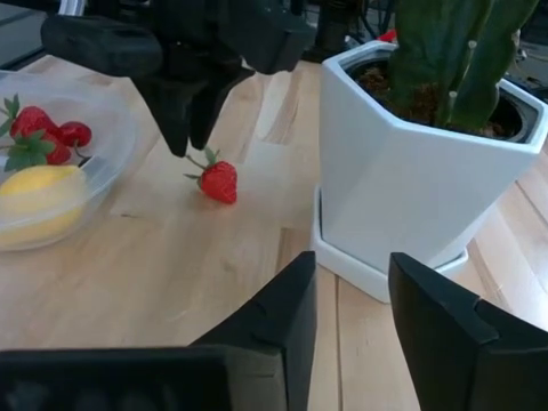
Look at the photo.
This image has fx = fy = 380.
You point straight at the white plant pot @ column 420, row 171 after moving 4 cm to the right and 0 cm up.
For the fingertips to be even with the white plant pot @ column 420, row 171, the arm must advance 9 cm.
